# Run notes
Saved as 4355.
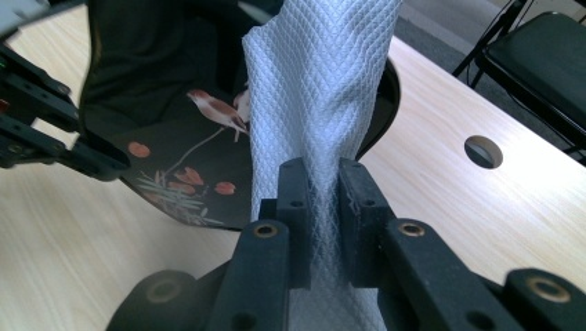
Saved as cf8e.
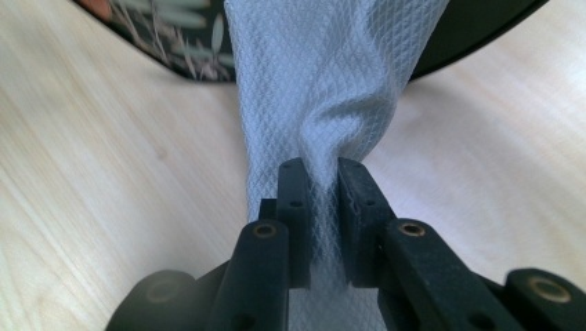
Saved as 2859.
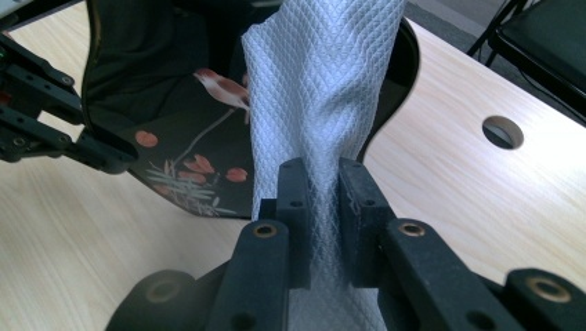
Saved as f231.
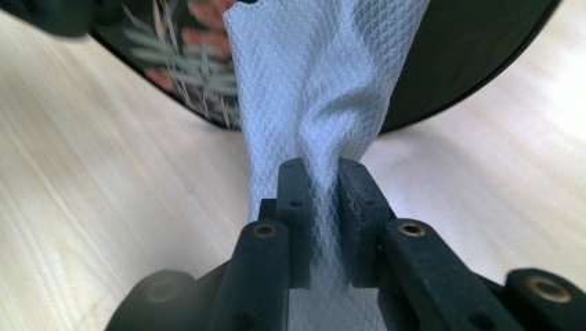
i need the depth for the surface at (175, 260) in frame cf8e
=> 137mm.
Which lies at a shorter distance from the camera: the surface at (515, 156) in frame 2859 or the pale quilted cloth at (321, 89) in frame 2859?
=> The pale quilted cloth at (321, 89) in frame 2859.
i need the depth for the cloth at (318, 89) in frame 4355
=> 93mm.
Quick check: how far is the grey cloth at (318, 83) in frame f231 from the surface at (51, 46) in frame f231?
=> 234mm.
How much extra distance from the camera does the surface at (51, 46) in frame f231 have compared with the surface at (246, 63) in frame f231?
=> 114mm.
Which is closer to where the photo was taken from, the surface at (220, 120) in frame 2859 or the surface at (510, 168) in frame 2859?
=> The surface at (220, 120) in frame 2859.
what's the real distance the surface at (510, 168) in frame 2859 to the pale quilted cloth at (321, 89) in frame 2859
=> 344mm.
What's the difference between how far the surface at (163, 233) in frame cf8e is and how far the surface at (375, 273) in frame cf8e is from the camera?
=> 63mm.
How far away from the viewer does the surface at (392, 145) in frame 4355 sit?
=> 371mm.
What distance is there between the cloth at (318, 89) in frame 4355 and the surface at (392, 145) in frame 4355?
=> 301mm.
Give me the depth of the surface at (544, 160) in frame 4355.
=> 379mm.
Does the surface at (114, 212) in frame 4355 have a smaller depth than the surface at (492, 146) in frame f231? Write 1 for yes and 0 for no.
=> 0
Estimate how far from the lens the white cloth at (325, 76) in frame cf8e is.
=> 96mm.
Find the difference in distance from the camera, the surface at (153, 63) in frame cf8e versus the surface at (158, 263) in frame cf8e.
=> 25mm.
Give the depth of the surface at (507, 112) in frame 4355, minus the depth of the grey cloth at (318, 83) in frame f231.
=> 1131mm.
